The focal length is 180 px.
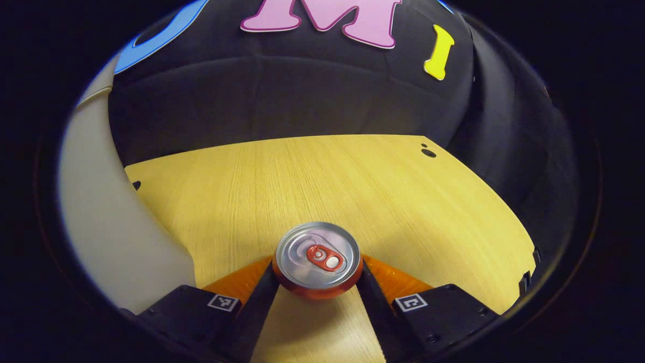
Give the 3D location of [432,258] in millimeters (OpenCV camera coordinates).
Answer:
(173, 133, 206)

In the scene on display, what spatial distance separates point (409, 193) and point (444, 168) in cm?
24.0

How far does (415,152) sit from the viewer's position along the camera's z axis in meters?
0.488

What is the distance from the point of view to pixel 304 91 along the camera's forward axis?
1.144 ft

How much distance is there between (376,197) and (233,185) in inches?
10.50

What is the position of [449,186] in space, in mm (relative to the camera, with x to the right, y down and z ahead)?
(331, 13, 363)

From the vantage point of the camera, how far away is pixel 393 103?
0.450 meters

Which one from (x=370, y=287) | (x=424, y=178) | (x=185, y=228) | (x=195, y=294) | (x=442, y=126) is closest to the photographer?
(x=195, y=294)

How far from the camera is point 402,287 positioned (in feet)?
0.273

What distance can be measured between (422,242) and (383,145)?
13.93 inches

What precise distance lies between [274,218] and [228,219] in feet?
0.247

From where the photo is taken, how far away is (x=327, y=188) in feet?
1.028

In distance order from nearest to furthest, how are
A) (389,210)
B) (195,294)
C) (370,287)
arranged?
(195,294) → (370,287) → (389,210)

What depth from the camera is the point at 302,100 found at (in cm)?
37.1

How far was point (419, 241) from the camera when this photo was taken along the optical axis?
231mm

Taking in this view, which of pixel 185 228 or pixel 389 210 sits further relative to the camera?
pixel 389 210

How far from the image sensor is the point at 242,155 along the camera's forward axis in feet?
1.218

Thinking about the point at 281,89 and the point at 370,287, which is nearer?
the point at 370,287

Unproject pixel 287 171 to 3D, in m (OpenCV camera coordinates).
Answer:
(-0.070, -0.023, 0.344)

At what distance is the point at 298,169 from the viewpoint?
35.2cm

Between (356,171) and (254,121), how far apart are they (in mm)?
276

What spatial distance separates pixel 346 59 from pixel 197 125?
15.10 inches

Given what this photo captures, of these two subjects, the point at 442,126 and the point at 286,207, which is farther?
the point at 442,126
